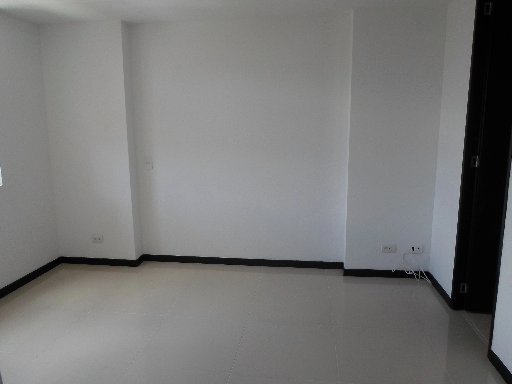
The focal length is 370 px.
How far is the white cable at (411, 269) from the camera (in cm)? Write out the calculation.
Edges: (392, 268), (431, 282)
Actual span: about 36.2 cm
Span in the image = sqrt((431 - 392)^2 + (282 - 268)^2) = 41 px
Distance = focal length * actual span / span in the image = 370 * 36.2 / 41 = 326.7 cm
